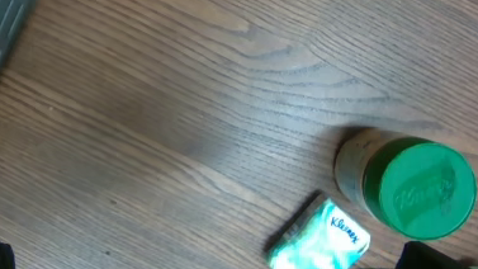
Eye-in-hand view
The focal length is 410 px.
<question>Is the jar under 4cm wide? Answer yes or no.</question>
<answer>no</answer>
<question>With the wrist camera held in place, toward which side should the jar be moved to centre it horizontally in the image?</question>
<answer>left</answer>
